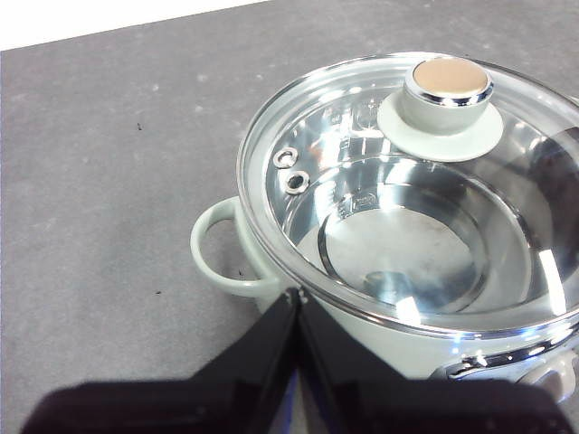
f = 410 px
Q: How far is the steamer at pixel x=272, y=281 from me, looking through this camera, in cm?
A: 23.0
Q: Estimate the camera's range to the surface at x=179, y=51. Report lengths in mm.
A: 626
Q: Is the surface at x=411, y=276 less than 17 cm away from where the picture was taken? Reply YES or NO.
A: NO
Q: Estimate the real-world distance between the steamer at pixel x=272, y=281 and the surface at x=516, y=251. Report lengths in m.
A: 0.209
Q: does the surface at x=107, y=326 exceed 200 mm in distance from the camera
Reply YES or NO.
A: YES
